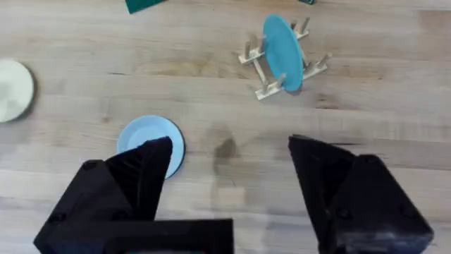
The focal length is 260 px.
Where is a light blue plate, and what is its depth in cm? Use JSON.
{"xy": [282, 49], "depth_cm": 37.2}
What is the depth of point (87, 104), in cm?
45.7
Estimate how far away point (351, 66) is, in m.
0.44
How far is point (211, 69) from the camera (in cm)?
45.3
